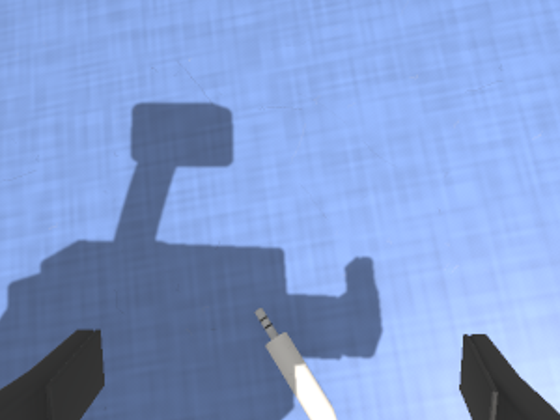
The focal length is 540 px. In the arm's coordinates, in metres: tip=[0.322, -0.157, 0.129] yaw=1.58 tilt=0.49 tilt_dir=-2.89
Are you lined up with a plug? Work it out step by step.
Plug: pixel (299, 378)
Spot straight below the gripper: (329, 346)
Error right in the image ≈ -0.011 m
Error up in the image ≈ -0.011 m
Image right, in the arm's axes = (cos(yaw), sin(yaw)) = (cos(1.58), sin(1.58)) = (-0.009, 1.000)
Image up, in the arm's axes = (-sin(yaw), cos(yaw)) = (-1.000, -0.009)
Move = error right × image right + error up × image up = -0.011 × (-0.009, 1.000) + (-0.011) × (-1.000, -0.009) = (0.011, -0.011) m
Goal = tip + move = (0.322, -0.157) + (0.011, -0.011) = (0.333, -0.168) m
Distance to move = √(0.011² + (-0.011)²) = 0.016 m
Lined up (within 0.02 m)? 0.016 < 0.02, so yes
